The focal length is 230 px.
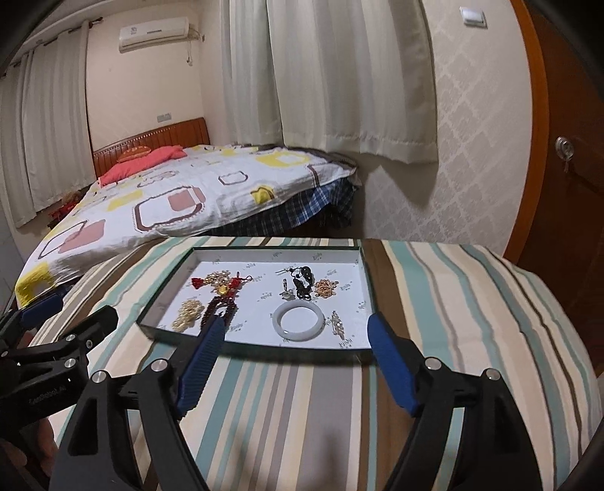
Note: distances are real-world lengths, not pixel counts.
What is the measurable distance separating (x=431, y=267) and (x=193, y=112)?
2.933 meters

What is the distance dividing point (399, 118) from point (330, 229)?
2.482 ft

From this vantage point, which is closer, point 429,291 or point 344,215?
point 429,291

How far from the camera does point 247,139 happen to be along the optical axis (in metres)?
1.410

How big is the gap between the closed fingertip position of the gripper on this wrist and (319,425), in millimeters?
152

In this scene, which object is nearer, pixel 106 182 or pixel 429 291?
pixel 429 291

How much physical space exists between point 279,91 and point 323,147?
49.9 centimetres

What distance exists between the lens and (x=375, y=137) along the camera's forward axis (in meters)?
0.800

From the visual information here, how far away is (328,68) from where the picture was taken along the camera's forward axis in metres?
0.696

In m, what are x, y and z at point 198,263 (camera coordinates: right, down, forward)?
(-0.200, 0.009, 0.456)

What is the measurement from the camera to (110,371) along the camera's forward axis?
234mm

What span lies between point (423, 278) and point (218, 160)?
4.182 feet

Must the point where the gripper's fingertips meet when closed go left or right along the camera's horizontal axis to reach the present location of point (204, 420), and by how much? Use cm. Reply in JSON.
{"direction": "left", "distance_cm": 10.0}

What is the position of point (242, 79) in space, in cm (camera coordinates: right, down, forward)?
(-34.1, -118.8, 116.3)

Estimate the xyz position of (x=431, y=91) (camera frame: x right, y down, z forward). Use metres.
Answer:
(0.467, -0.567, 0.525)

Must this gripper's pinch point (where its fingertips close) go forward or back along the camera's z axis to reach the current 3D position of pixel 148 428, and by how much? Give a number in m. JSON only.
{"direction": "back", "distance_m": 0.086}

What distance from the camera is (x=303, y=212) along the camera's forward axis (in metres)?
0.912

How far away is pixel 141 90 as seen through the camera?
164.0 cm

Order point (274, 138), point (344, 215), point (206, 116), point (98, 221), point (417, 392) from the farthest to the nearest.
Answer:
point (206, 116) → point (274, 138) → point (344, 215) → point (98, 221) → point (417, 392)

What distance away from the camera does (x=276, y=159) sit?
1022 mm

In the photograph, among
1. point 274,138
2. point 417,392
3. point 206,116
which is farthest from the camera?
point 206,116

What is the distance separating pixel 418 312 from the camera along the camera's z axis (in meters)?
0.304

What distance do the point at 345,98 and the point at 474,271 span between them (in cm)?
80.1

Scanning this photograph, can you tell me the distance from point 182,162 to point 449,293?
1.737 meters

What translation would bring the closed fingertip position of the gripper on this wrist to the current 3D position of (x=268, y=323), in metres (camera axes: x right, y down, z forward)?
(-0.037, 0.055, 0.188)

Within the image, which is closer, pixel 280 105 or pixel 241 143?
pixel 280 105

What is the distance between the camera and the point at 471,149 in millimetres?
534
